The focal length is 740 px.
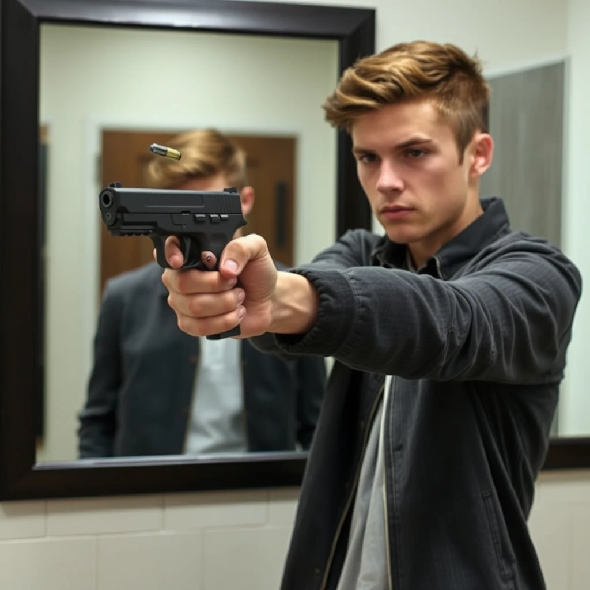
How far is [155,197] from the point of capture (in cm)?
62

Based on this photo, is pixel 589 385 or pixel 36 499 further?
pixel 589 385

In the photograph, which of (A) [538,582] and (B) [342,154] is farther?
(B) [342,154]

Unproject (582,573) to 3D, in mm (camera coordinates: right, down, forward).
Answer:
(564, 547, 1456)

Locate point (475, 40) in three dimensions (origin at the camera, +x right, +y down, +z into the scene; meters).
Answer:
(0.35, -0.49, 1.42)

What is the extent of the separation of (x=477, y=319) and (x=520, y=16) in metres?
0.91

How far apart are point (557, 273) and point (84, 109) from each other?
95 cm

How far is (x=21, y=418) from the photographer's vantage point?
1.25m

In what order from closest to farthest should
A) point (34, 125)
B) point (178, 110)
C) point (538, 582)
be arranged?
point (538, 582) → point (34, 125) → point (178, 110)

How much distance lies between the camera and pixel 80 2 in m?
1.25

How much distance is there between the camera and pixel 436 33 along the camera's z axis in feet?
4.61

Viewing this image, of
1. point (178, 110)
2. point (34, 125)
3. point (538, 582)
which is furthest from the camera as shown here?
point (178, 110)

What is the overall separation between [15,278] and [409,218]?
667mm

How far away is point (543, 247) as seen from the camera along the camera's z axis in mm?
951

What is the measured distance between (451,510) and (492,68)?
2.93ft

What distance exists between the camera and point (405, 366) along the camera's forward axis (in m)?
0.74

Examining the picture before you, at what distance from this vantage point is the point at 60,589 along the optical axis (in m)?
1.27

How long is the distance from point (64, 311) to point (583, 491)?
1.07m

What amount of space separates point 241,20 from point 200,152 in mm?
256

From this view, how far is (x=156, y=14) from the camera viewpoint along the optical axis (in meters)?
1.28

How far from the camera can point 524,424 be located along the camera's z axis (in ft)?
3.18

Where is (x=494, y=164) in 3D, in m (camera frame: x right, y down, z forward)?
(0.40, -0.26, 1.47)
